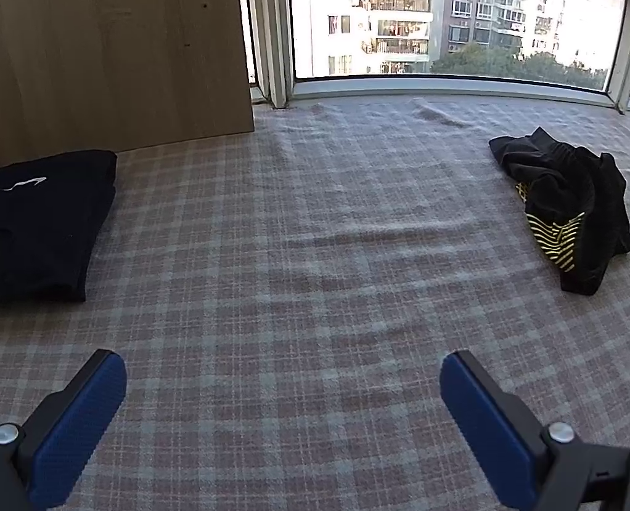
Is the point at column 338, row 199 or the point at column 579, row 300 the nearer one?
Answer:
point at column 579, row 300
Is the point at column 353, row 36 or the point at column 55, row 180 the nearer one?
Answer:
point at column 55, row 180
Is the point at column 269, row 197 or the point at column 525, row 128 the nearer one?
Answer:
point at column 269, row 197
How far would I have to move to get from the point at column 525, row 128 to the point at column 269, row 197 in a straight line? I need it in mm. No need to be exact. Leave out the unit.
Answer:
474
Camera-to-point at column 209, row 333 range? I need it in mm. No need to be exact. Leave out the unit.
Answer:
329
Estimate the true distance between the point at column 209, row 333 and the point at column 338, row 199. I need it in mm. No need to be exact. Leave out the unit.
Answer:
225
